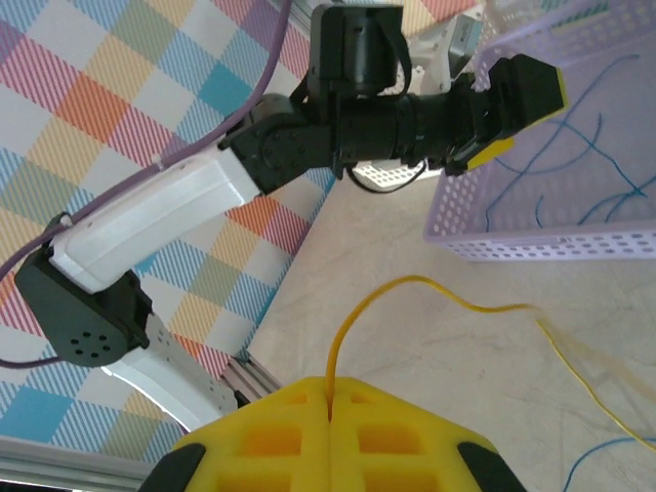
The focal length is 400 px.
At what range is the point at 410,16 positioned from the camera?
75.9 centimetres

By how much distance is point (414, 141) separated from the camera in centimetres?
34.2

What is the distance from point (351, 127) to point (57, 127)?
23.45 inches

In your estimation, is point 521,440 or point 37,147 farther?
point 37,147

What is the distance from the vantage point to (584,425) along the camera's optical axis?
1.168ft

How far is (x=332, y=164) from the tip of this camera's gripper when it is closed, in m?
0.26

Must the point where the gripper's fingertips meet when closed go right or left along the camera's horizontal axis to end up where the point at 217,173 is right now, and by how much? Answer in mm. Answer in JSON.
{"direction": "left", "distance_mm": 84}

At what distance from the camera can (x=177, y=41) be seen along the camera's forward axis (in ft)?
2.49

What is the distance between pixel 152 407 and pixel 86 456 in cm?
13.5

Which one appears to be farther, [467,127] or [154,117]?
[154,117]

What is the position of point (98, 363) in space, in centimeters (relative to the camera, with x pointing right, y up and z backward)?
(-21.0, -10.9, -37.5)

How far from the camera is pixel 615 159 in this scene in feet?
1.47

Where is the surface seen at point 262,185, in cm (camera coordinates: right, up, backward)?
(-4.9, 5.1, -32.8)

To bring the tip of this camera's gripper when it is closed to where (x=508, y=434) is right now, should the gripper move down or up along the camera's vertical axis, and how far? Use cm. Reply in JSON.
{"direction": "down", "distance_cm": 15.1}

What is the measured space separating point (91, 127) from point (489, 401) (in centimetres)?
74.4

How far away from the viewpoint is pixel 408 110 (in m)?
0.34

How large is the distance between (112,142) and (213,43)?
0.924 ft

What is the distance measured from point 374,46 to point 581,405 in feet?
1.18

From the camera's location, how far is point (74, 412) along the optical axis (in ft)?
2.42

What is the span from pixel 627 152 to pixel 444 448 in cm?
51.4

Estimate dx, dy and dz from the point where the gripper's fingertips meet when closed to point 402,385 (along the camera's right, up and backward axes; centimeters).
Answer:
(10.1, -14.4, -42.8)

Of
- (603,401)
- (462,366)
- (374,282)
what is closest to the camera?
(603,401)

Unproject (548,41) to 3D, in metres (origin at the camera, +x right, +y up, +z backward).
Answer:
(0.309, 0.282, -0.546)

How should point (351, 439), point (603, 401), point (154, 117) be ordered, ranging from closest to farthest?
point (351, 439)
point (603, 401)
point (154, 117)

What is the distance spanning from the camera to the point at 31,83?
64.8cm

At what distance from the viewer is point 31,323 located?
0.69 metres

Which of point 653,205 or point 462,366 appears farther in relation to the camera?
point 462,366
